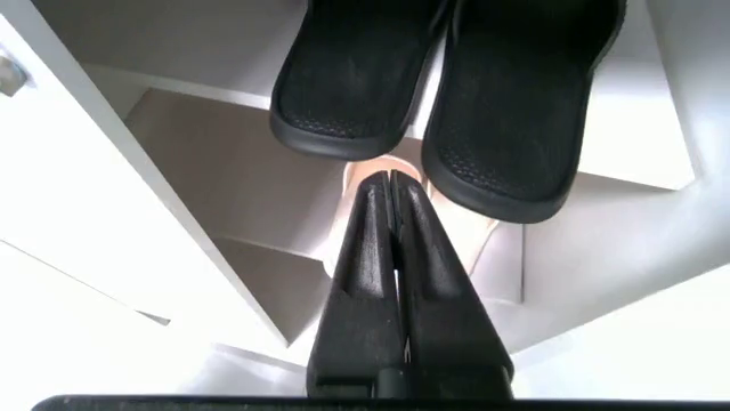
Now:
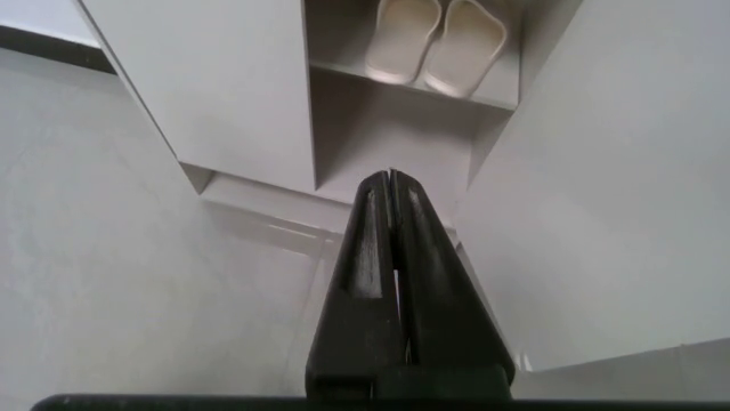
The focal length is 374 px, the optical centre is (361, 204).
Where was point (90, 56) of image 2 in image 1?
hidden
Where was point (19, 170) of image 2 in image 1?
out of view
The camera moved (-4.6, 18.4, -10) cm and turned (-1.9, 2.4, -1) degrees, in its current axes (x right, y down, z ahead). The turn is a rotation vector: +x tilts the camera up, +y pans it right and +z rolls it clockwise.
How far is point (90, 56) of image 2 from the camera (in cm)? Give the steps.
Match in image 1: hidden, so can't triangulate
Depth by eye ≈ 89.4 cm
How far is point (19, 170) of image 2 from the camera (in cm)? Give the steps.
Match in image 1: out of view, so can't triangulate
Depth by eye ≈ 80.8 cm
